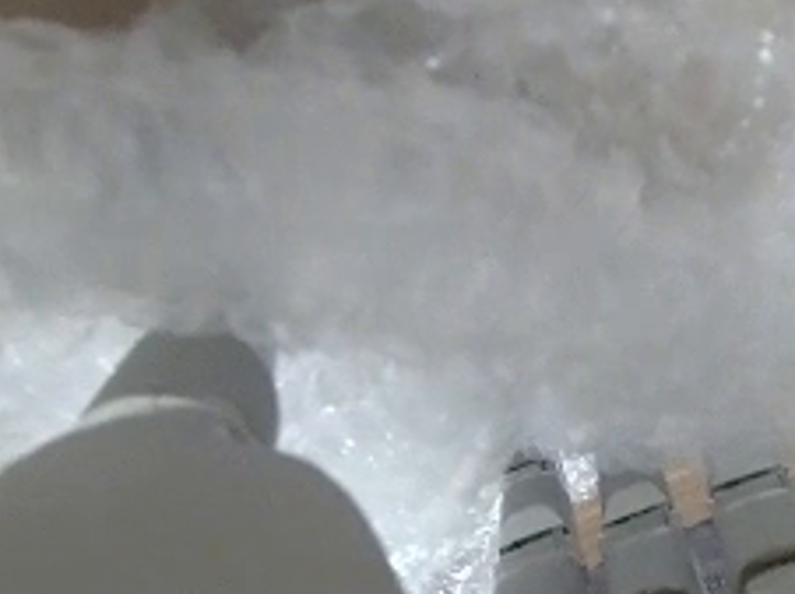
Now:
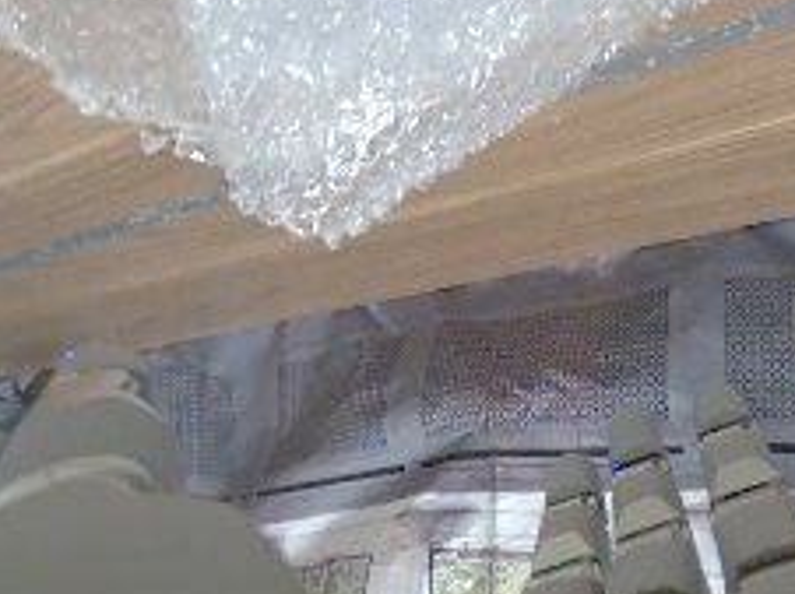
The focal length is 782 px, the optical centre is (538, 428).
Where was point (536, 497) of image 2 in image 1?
out of view
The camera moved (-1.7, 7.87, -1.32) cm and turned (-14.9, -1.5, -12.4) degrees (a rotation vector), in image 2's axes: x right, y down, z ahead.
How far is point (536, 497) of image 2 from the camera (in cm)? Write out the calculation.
In image 1: out of view, so can't triangulate
Depth by eye ≈ 58.1 cm
